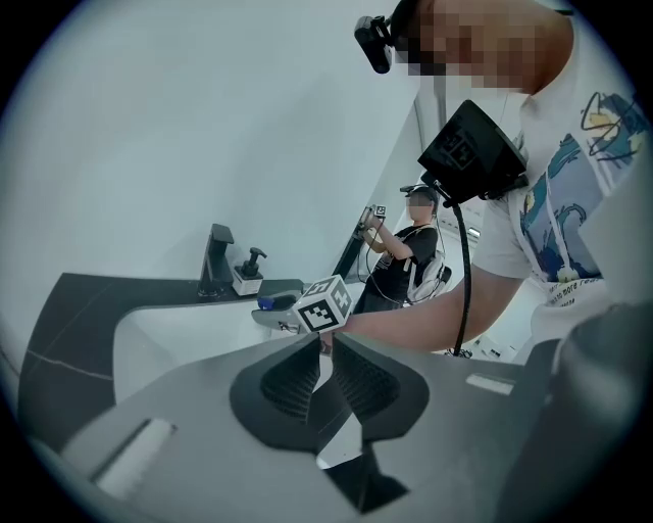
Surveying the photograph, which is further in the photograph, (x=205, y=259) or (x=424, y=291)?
(x=424, y=291)

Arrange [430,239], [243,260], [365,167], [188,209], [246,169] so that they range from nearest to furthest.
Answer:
[188,209]
[246,169]
[243,260]
[365,167]
[430,239]

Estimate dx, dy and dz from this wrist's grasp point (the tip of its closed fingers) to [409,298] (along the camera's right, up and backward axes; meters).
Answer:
(0.512, -0.189, -0.789)

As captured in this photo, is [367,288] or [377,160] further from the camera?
[367,288]

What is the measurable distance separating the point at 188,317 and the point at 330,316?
33.3 cm

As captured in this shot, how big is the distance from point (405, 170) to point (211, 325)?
6.248 ft

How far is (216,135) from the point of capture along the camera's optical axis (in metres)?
0.24

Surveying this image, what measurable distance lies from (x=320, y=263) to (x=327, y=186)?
361 mm

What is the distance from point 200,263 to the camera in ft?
1.16

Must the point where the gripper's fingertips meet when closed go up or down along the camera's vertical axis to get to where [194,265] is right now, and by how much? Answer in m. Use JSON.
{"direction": "up", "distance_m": 0.042}

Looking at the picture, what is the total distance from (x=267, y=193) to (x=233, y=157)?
13.8 centimetres

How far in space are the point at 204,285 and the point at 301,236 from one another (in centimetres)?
37.0

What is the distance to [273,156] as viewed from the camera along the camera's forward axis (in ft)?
1.20

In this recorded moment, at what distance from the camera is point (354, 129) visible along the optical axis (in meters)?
0.48

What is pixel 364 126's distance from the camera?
0.51 meters

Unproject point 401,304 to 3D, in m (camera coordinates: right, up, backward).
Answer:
(0.471, -0.283, -0.913)

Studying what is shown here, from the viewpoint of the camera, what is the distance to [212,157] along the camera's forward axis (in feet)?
0.86

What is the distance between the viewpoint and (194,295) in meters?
0.31

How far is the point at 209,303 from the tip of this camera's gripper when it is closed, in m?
0.36

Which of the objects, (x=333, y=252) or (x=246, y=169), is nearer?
(x=246, y=169)

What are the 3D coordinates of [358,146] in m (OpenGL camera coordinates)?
(0.127, 0.474, -0.547)

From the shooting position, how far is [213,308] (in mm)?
322

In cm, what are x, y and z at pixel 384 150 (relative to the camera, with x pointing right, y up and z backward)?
(29.0, 56.8, -67.0)

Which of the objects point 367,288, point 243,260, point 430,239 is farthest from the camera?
point 367,288

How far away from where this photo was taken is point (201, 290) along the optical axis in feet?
1.05

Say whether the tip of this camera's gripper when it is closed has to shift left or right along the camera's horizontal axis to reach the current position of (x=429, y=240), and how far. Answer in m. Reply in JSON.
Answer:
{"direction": "right", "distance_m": 0.588}

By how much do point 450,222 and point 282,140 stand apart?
13.878ft
